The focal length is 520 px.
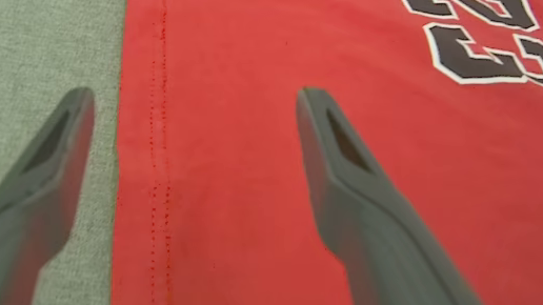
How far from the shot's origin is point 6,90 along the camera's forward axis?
174mm

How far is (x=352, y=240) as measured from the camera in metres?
0.083

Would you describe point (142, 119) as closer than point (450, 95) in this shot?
Yes

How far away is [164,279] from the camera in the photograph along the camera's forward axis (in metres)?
0.157

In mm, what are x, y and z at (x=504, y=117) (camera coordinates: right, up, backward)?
(96, 16, -233)

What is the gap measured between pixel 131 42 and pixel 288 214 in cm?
9.0

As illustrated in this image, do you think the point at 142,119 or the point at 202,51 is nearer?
the point at 142,119

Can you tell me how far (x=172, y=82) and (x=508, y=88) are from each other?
151 mm

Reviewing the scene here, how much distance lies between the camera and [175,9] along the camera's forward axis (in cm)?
21.3

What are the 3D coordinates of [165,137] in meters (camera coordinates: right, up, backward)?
(-0.038, 0.005, -0.180)

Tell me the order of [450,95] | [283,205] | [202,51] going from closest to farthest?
[283,205] < [202,51] < [450,95]

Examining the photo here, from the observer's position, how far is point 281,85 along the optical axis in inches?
8.11

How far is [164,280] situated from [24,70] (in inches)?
3.67

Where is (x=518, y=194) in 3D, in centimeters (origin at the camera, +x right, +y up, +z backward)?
(9.1, -1.4, -21.4)

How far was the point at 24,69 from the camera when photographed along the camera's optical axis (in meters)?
0.181

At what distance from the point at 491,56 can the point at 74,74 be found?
19.1 cm

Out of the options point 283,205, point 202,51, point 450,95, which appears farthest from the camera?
point 450,95

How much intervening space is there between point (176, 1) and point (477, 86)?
0.137m

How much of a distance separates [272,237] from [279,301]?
0.019 meters

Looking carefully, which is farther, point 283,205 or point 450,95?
point 450,95

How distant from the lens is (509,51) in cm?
26.5

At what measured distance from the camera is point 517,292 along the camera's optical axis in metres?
0.192

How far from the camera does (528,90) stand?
24.6 cm
